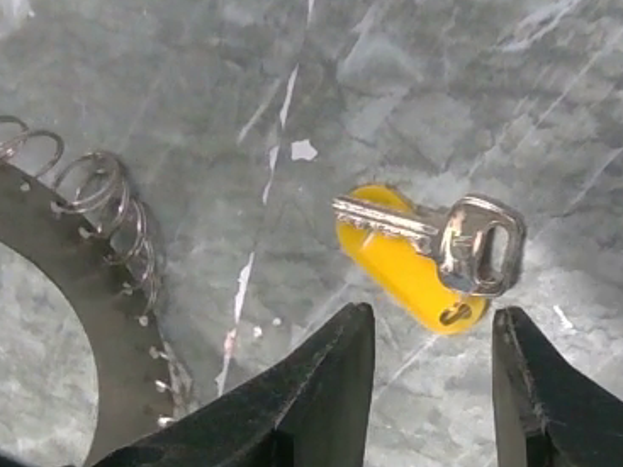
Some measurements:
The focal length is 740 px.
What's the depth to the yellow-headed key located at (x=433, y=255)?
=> About 7.6in.
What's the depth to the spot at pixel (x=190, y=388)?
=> About 10.2in.
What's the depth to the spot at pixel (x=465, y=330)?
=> About 7.7in.
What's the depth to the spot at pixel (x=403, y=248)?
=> About 7.8in.
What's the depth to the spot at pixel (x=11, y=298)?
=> About 12.0in.
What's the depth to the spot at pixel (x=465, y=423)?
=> About 7.9in.
